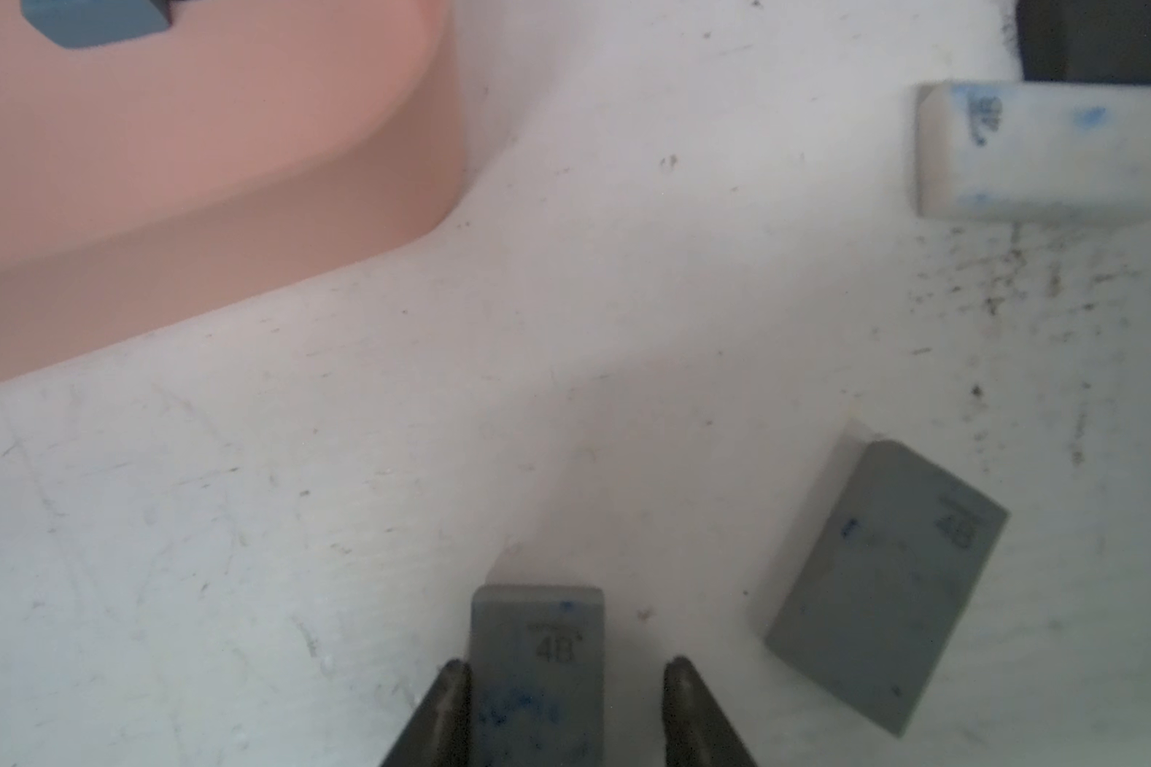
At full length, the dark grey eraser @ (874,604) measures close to 4.4 cm.
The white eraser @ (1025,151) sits 9.9 cm from the camera.
